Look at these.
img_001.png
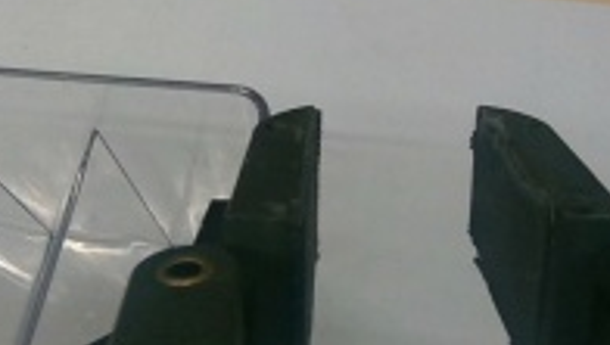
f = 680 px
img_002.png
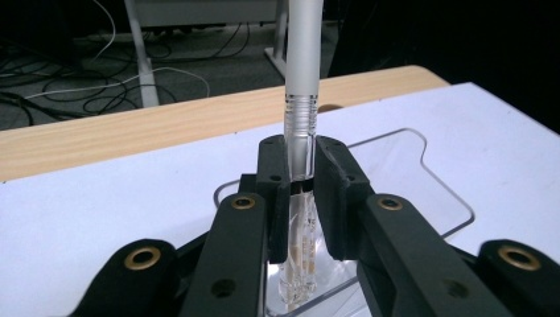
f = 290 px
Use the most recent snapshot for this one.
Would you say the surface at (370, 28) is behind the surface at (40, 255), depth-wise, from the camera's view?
yes
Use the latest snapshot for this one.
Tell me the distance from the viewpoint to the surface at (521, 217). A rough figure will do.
~27 centimeters
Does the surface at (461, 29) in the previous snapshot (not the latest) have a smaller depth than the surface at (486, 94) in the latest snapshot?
yes
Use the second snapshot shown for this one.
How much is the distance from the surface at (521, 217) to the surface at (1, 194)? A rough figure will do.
~46 centimeters
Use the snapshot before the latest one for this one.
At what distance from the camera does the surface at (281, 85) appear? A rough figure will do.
~26 centimeters
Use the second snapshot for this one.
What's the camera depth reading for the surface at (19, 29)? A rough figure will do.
~123 centimeters
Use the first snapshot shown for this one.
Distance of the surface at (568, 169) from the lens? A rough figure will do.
~8 centimeters
